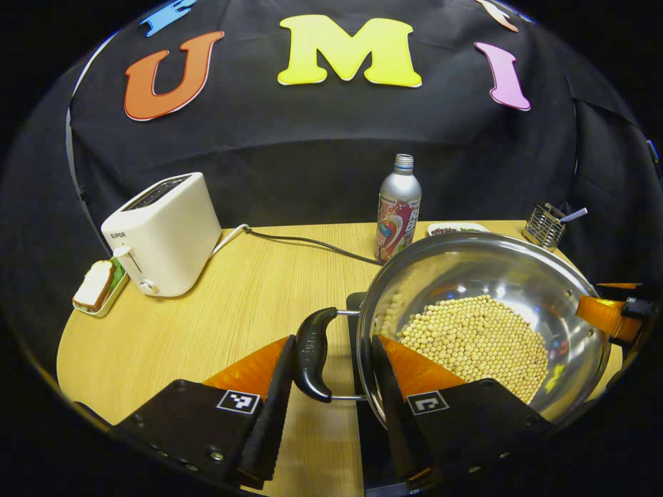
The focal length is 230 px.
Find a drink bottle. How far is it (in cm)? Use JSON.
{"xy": [399, 209], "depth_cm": 30.0}
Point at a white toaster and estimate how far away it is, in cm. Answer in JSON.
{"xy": [164, 233], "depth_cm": 24.3}
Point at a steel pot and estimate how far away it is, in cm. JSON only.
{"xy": [493, 270], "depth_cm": 22.6}
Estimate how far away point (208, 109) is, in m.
0.37
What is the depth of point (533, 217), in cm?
35.9
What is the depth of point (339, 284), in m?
0.32
